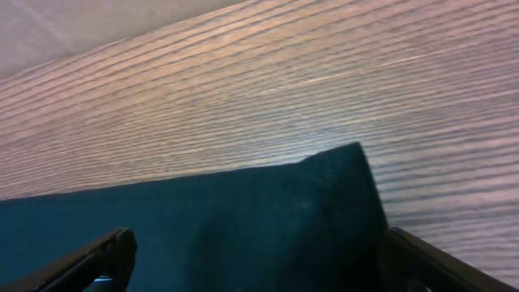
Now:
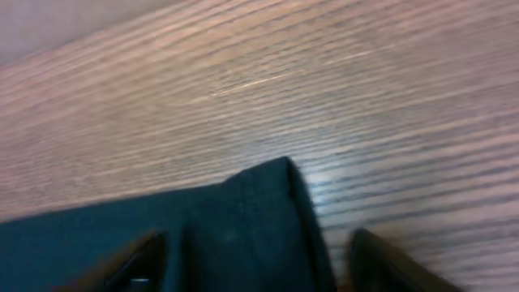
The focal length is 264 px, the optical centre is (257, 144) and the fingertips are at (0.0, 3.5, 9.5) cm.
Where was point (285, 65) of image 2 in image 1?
[345, 64]
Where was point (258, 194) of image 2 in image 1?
[336, 171]
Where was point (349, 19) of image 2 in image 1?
[404, 25]
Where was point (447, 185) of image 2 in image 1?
[487, 170]
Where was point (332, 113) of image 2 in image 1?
[387, 108]
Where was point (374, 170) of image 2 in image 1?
[424, 156]
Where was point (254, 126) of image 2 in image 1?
[319, 117]
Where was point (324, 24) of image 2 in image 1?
[380, 29]
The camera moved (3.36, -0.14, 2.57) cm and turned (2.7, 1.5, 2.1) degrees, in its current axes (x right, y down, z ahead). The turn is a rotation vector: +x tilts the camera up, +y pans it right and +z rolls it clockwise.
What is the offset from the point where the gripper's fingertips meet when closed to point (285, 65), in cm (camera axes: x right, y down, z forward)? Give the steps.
Match in image 1: (345, 64)
Lens distortion: small
Corrected for the turn = (345, 64) rotated by (-2.7, -1.5, -2.1) degrees = (334, 75)
Parallax in x = 334 - 285 = 49 px
Pixels from centre = 334 - 257 = 77 px
Depth = (focal length * move right - pixels from centre * move ahead) / parallax = (264 * 3.36 - 77 * 2.57) / 49 = (887.04 - 197.89) / 49 = 689.15 / 49 = 14.1 cm
Right of the camera = (x - centre x) * depth / focal length = (285 - 257) * 14.1 / 264 = 1.5 cm
Down from the camera = (y - centre y) * depth / focal length = (65 - 144) * 14.1 / 264 = -4.2 cm
From the fingertips = (right, down, depth) - fingertips = (1.5, -4.2, 14.1) - (0.0, 3.5, 9.5) = (1.5, -7.7, 4.6) cm
Between the fingers? no
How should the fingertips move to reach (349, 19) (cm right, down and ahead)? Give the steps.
Match in image 1: (404, 25)
Lens distortion: small
Corrected for the turn = (404, 25) rotated by (-2.7, -1.5, -2.1) degrees = (388, 36)
Parallax in x = 388 - 349 = 39 px
Pixels from centre = 388 - 257 = 131 px
Depth = (focal length * move right - pixels from centre * move ahead) / parallax = (264 * 3.36 - 131 * 2.57) / 39 = (887.04 - 336.67) / 39 = 550.37 / 39 = 14.1 cm
Right of the camera ~ 5.0 cm
Down from the camera ~ -6.8 cm
From the fingertips = (right, down, depth) - fingertips = (5.0, -6.8, 14.1) - (0.0, 3.5, 9.5) = (5.0, -10.3, 4.6) cm
Between the fingers? no
